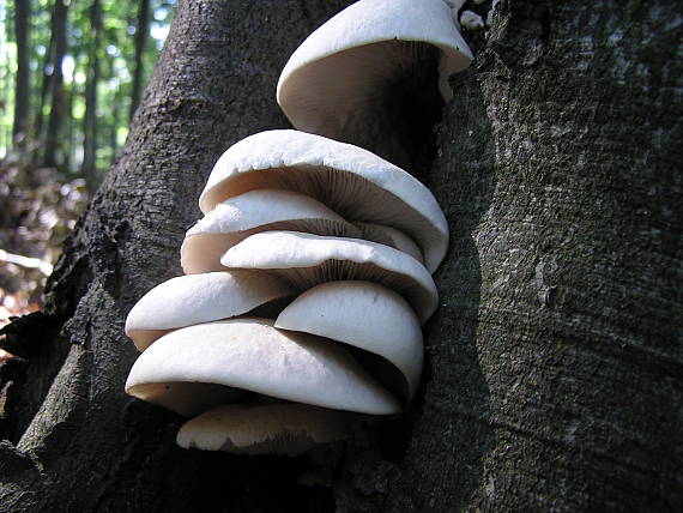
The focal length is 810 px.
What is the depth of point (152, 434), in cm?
34.2
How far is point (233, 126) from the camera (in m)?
0.40
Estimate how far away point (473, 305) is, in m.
0.30
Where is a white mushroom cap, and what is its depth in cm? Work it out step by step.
Pixel: (255, 368)
Edge pixels: (138, 358), (394, 399)
Size in pixels = sqrt((394 - 138)^2 + (399 - 358)^2) = 259 px
True size ≈ 9.3 cm
Distance = focal length * true size / size in pixels = 810 * 9.3 / 259 = 29.1 cm
